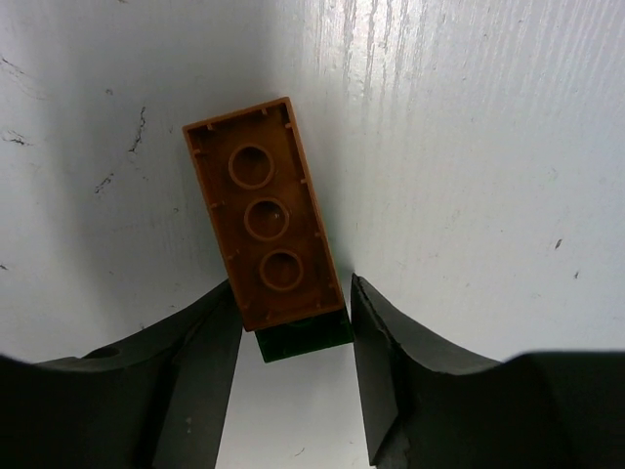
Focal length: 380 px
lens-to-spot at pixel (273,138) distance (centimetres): 11
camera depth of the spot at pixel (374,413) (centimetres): 9
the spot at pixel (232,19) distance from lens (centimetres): 11
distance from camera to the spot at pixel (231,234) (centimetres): 11
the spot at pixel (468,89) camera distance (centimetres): 12
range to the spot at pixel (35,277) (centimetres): 14
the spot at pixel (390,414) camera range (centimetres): 8
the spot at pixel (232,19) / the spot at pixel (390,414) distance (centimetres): 11
